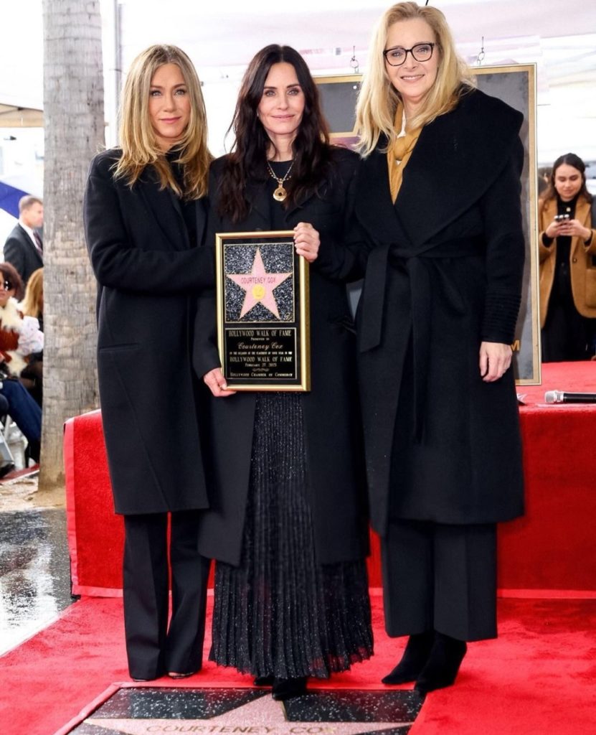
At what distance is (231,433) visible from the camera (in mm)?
3203

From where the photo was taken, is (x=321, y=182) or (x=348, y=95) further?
(x=348, y=95)

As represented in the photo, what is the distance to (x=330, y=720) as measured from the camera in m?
3.08

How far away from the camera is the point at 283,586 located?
3186 mm

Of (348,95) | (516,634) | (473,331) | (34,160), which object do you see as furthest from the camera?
(34,160)

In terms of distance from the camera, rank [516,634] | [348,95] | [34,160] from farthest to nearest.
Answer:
[34,160]
[348,95]
[516,634]

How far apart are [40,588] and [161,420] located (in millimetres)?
1756

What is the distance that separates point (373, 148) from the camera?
3229mm

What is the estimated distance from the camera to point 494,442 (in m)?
3.12

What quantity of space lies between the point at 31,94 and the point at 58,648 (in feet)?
21.2

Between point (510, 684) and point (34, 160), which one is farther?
point (34, 160)

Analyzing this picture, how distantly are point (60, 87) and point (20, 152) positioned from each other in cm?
1296

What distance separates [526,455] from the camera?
4.17 m

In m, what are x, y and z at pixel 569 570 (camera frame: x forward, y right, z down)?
(4.20, 1.03, 0.77)

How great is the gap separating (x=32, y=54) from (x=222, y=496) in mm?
6459

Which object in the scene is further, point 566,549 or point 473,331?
point 566,549

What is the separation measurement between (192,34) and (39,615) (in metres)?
2.78

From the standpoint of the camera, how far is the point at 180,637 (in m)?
3.47

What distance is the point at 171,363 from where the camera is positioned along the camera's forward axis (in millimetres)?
3324

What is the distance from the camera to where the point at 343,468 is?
3.16m

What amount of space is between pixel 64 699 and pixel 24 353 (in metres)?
5.02

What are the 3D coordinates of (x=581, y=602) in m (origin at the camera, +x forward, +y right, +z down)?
(4.17, 1.06, 0.88)

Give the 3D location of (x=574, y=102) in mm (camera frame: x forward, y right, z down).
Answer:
(10836, 2701, -2586)
